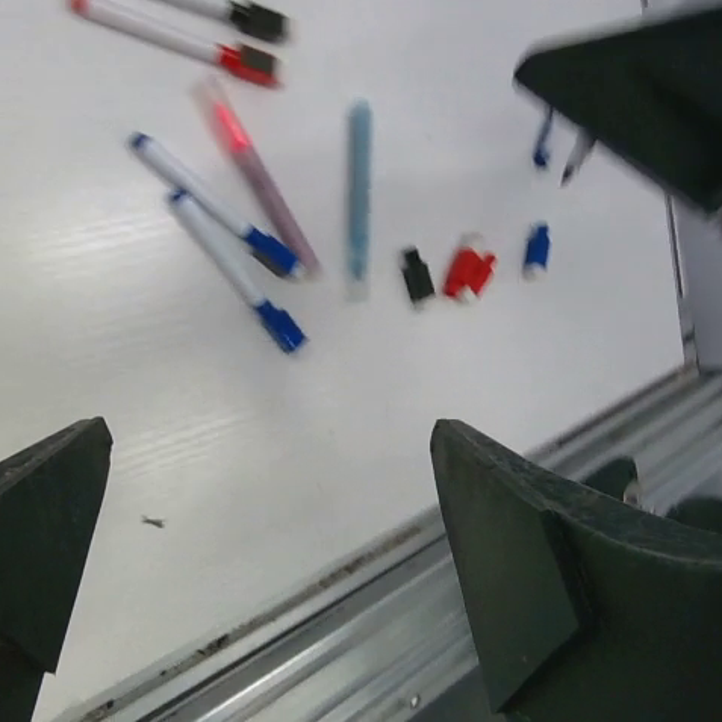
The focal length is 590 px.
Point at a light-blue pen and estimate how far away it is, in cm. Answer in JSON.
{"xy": [361, 117], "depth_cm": 35.8}
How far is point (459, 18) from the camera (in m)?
0.40
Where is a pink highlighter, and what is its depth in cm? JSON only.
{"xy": [236, 143], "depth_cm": 31.0}
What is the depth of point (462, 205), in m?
0.41
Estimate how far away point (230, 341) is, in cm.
31.8
